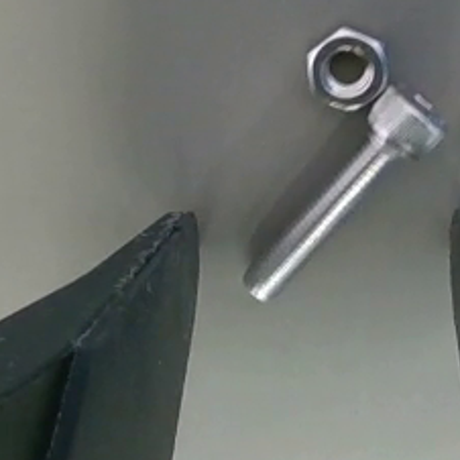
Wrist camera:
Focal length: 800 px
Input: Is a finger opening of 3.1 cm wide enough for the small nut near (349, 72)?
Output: Yes
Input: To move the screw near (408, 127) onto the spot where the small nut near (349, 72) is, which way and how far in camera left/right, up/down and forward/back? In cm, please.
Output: left: 1.0, up: 1.0, forward: 0.1
